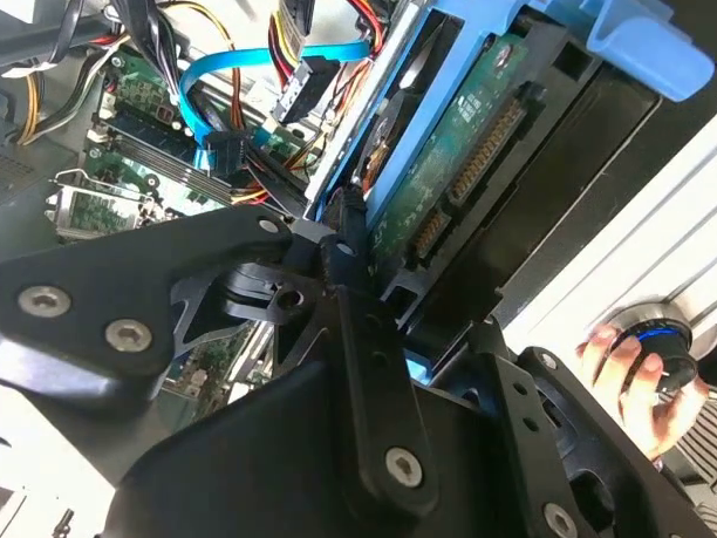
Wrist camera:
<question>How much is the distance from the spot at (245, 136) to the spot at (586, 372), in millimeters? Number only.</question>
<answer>379</answer>
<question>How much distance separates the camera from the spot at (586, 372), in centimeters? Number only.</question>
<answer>41.7</answer>
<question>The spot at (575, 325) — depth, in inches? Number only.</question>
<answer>17.0</answer>
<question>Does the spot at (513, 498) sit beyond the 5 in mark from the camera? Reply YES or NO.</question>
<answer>NO</answer>
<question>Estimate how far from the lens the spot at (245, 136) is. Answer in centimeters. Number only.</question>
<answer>16.3</answer>
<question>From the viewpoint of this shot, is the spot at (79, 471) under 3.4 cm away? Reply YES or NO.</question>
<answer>NO</answer>
